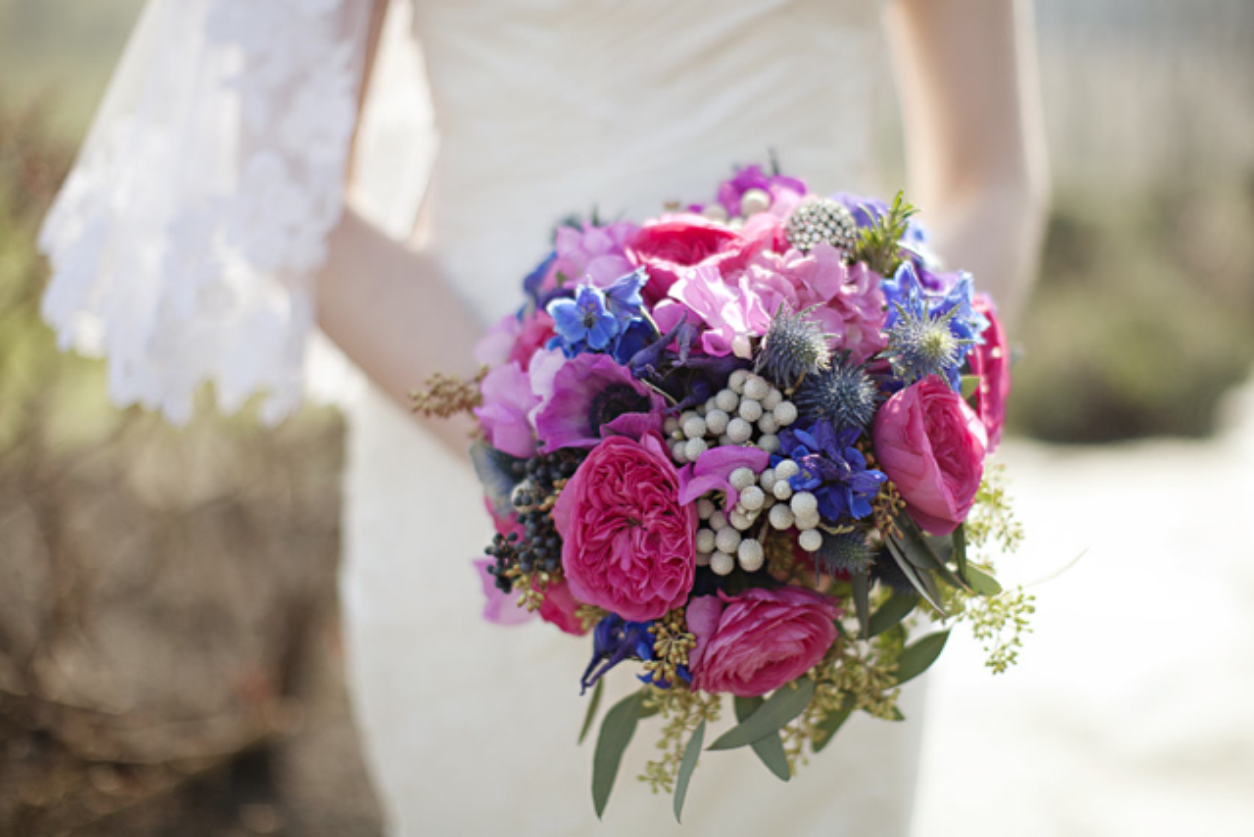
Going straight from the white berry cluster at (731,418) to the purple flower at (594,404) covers 72 mm.
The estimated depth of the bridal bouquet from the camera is 634 mm.
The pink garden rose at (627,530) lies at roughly 648 mm from the camera.
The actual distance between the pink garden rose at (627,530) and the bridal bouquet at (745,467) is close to 64 mm.
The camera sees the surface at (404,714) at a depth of 994 mm.
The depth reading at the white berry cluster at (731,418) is 649 mm.
